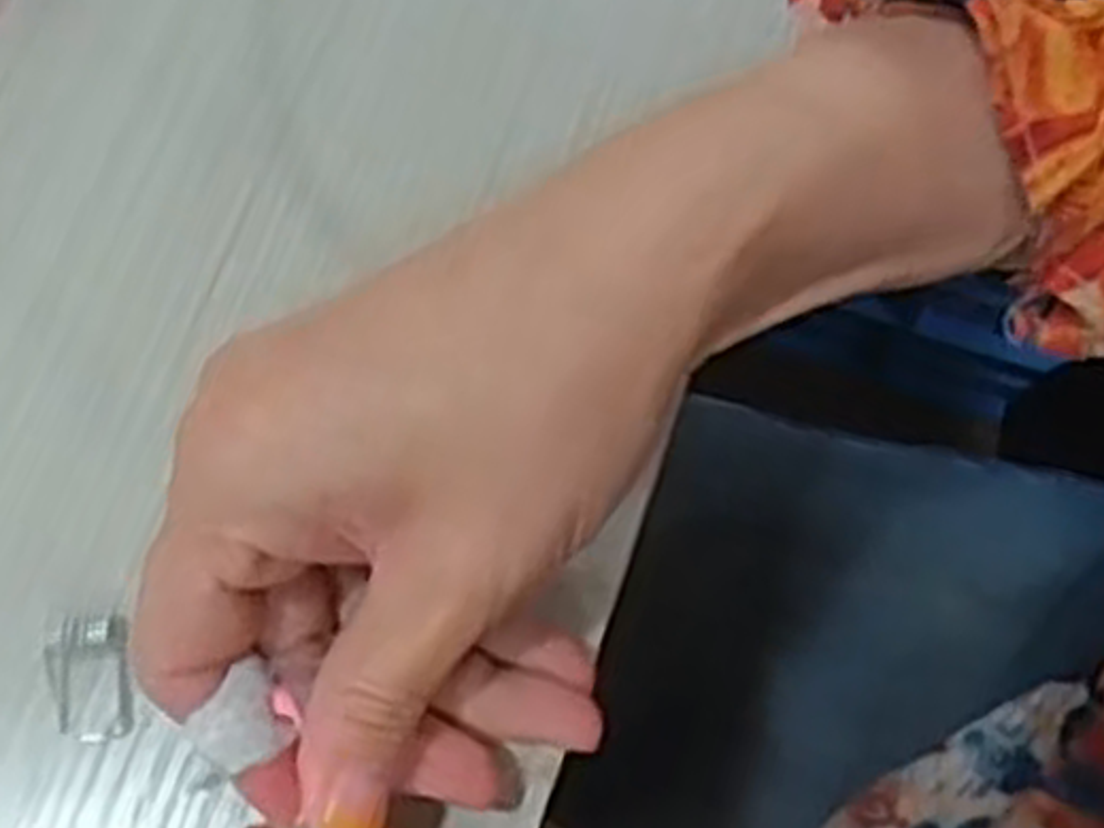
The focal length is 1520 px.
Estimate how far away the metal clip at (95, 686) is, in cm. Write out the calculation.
Edge pixels: (90, 613), (90, 743)
True size ~ 2.5 cm
Apparent size = 743 - 613 = 130 px
Depth = focal length * true size / apparent size = 1520 * 2.5 / 130 = 29.2 cm
